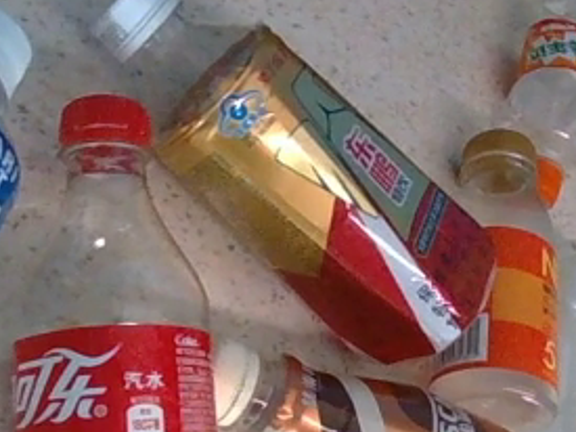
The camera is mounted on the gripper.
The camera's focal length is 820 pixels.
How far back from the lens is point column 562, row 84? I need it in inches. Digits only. 18.4
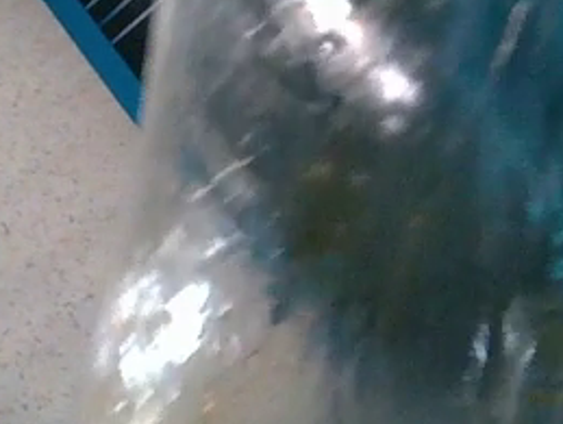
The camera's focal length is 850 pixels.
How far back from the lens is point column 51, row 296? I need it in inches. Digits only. 18.6
